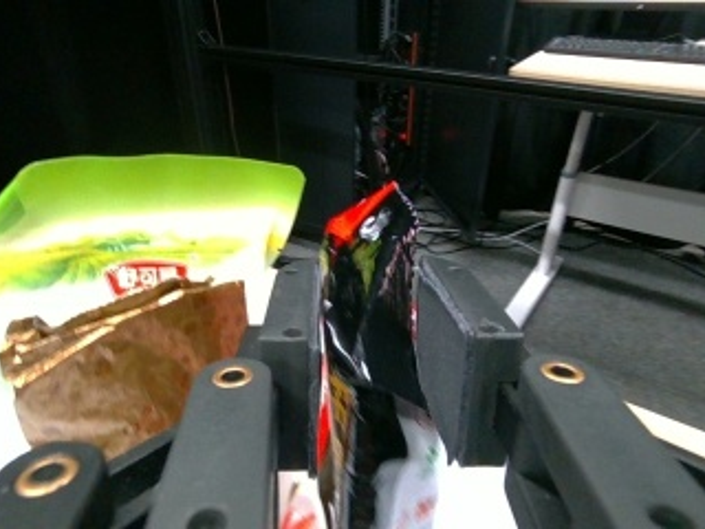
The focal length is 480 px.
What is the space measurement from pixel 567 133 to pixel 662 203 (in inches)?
18.56

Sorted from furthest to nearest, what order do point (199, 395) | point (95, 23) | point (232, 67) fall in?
1. point (232, 67)
2. point (95, 23)
3. point (199, 395)

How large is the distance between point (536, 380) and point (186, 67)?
4.430ft

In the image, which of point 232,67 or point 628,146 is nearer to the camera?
point 232,67

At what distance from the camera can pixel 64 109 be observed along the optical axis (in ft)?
3.576

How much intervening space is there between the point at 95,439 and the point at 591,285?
69.14 inches

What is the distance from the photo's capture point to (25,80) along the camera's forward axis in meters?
0.999

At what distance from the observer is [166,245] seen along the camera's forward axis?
24.3 centimetres

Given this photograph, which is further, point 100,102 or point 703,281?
point 703,281

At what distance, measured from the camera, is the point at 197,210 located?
24.4cm

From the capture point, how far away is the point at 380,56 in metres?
1.829

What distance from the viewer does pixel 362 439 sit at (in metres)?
0.098

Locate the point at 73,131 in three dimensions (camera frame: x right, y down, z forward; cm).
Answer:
(-67.6, -32.3, 112.2)

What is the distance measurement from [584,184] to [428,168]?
0.655 metres

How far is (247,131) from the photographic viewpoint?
1.389 meters

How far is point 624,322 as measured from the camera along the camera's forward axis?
149.8 centimetres

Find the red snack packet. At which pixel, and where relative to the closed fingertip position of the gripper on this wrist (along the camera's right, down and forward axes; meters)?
(364, 331), offset (-0.001, 0.007, -0.019)

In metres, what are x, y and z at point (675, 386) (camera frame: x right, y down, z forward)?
(0.838, 0.319, 1.280)
